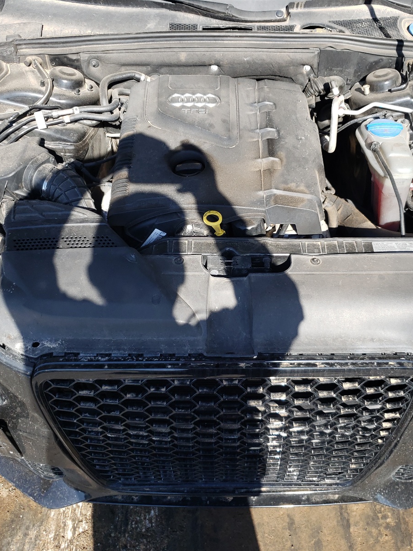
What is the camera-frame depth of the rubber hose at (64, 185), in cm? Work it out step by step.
Edge pixels: (40, 190), (94, 202)
Real span across the view ≈ 14.4 cm
Apparent span = √((94 - 40)² + (202 - 190)²) = 55 px
Focal length ≈ 550 px
Depth = focal length · real span / apparent span = 550 · 14.4 / 55 = 144.0 cm
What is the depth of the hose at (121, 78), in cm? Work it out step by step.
Edge pixels: (99, 103), (145, 74)
Real span across the view ≈ 15.7 cm
Apparent span = √((145 - 99)² + (103 - 74)²) = 54 px
Depth = focal length · real span / apparent span = 550 · 15.7 / 54 = 159.9 cm
